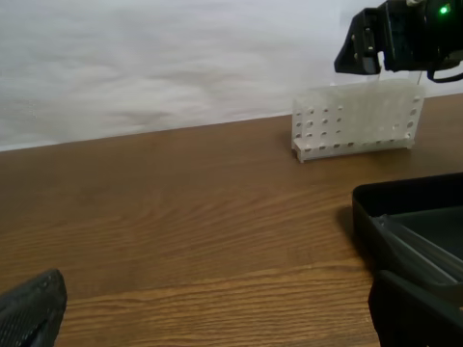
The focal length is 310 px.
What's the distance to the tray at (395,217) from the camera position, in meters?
Seen from the camera, the tray at (395,217) lies at a depth of 0.35 meters.
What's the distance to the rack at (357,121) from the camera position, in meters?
Seen from the camera, the rack at (357,121) lies at a depth of 0.45 meters.
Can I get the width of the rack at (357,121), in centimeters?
The rack at (357,121) has a width of 10 centimeters.
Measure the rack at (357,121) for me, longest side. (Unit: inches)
The longest side of the rack at (357,121) is approximately 7 inches.
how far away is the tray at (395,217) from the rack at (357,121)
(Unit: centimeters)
Measured in 3D, the distance from the rack at (357,121) to the tray at (395,217) is 16 centimeters.
